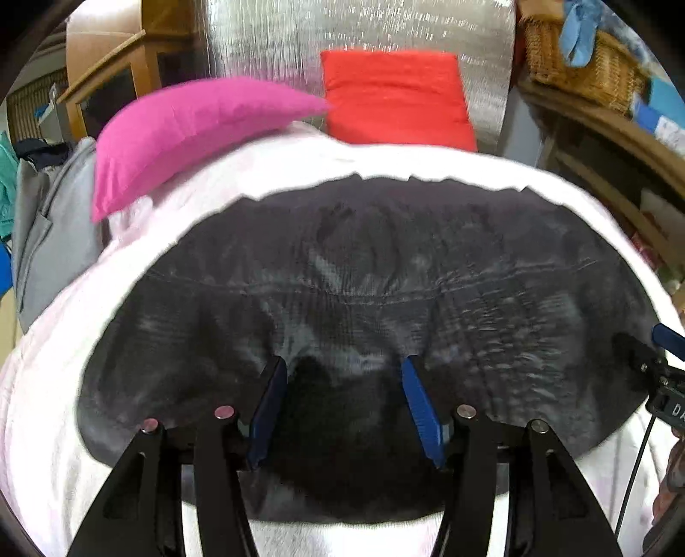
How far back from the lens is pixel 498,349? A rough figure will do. 12 cm
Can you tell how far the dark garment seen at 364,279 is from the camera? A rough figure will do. 16 cm
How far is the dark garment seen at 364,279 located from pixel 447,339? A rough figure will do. 6 cm
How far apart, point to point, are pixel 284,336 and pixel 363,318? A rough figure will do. 4 cm
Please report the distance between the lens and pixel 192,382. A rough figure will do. 12 cm
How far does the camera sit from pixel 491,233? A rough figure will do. 19 cm
